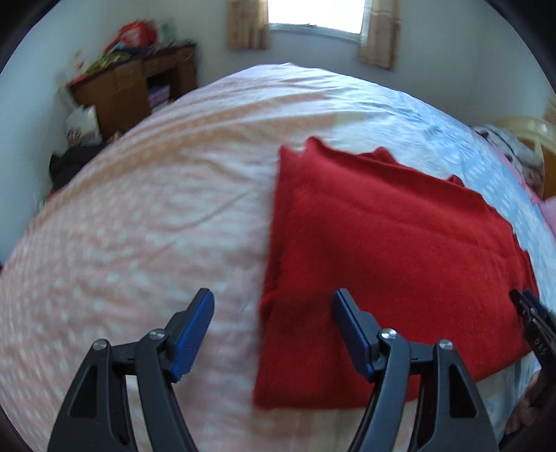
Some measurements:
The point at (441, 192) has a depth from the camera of 0.213 m.
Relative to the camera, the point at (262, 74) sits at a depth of 0.633 m.
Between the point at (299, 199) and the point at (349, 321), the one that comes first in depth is the point at (349, 321).
